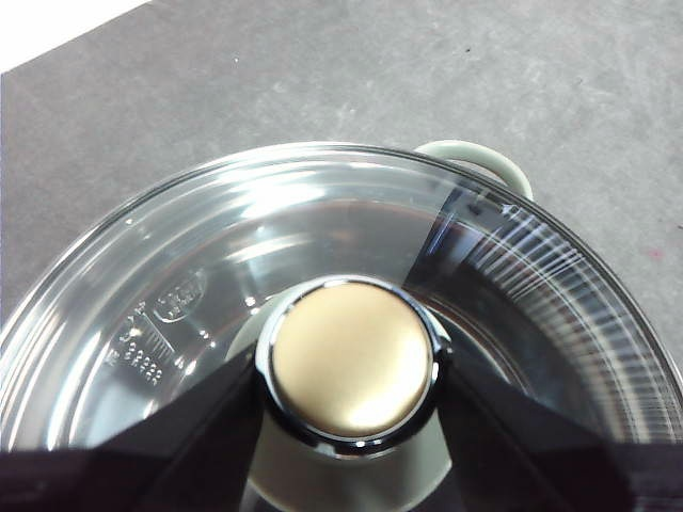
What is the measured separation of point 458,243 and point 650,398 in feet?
0.327

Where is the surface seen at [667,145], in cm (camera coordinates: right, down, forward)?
(27.5, -9.6, 42.1)

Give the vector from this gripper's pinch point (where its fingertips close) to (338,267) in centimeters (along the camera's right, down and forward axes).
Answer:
(-0.5, -2.2, 11.4)

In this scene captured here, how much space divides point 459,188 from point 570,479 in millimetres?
177

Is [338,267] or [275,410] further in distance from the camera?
[338,267]

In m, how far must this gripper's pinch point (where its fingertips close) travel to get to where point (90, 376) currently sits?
0.119

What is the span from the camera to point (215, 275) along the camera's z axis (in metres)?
0.229

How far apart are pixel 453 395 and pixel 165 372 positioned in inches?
6.28

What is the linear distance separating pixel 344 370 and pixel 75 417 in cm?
13.4

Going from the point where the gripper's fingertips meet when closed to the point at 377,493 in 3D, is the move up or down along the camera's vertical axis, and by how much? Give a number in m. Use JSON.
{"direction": "down", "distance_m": 0.028}

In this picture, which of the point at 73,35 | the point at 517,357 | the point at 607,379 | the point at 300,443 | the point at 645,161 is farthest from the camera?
the point at 73,35

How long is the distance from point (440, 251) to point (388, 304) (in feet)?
0.432

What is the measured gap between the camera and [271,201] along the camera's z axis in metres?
0.230

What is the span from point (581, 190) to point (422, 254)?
0.722 feet

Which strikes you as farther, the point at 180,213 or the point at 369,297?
the point at 180,213

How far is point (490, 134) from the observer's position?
42.3 cm

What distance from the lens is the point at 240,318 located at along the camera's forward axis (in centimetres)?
24.0

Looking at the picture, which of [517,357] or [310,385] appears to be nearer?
[310,385]

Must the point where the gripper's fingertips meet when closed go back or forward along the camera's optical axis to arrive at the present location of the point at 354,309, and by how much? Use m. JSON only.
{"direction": "back", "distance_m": 0.020}

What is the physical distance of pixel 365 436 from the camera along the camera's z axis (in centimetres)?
9.9

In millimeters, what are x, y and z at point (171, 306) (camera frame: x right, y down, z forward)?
(-81, 23, 220)

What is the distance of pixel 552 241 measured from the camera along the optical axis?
215 millimetres

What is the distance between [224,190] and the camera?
0.730 ft

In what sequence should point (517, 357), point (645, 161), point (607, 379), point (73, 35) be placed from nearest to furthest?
1. point (607, 379)
2. point (517, 357)
3. point (645, 161)
4. point (73, 35)

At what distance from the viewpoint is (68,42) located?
18.83 inches

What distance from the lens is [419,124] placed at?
42.8 cm

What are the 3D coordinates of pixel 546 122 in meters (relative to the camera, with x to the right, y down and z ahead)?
(0.175, -0.120, 0.432)
